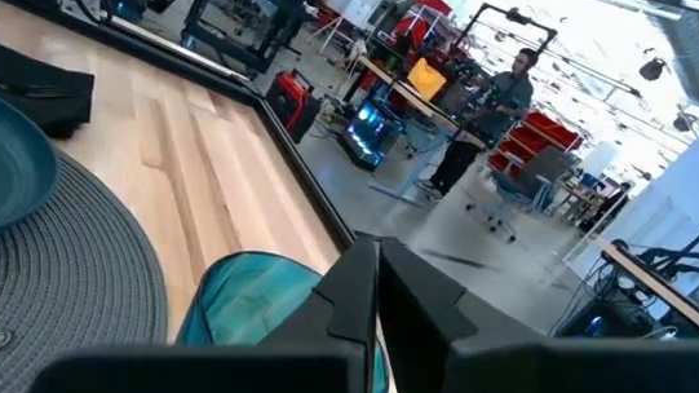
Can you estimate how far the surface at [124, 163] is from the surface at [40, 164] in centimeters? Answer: 10.7
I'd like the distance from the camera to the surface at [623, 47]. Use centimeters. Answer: 408.6
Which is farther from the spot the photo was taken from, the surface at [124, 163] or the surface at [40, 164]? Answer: surface at [124, 163]
